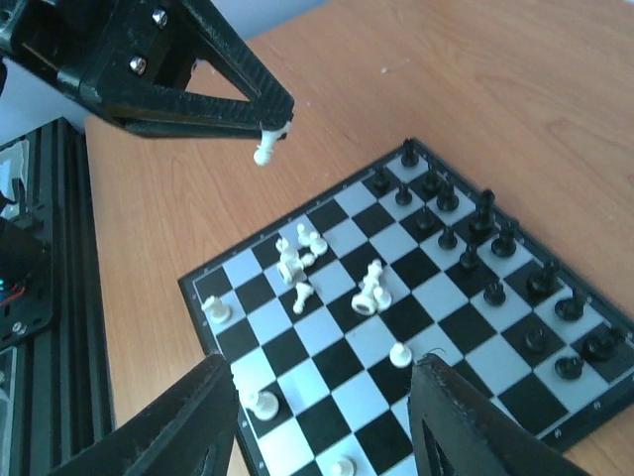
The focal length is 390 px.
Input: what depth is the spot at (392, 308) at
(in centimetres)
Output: 31.2 cm.
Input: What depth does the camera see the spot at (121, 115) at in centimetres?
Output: 16.1 cm.
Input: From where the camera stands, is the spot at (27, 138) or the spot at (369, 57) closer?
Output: The spot at (369, 57).
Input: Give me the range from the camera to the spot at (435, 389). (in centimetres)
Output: 7.2 cm.
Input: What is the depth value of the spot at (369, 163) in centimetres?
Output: 42.2 cm.
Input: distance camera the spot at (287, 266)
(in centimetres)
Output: 33.8 cm.
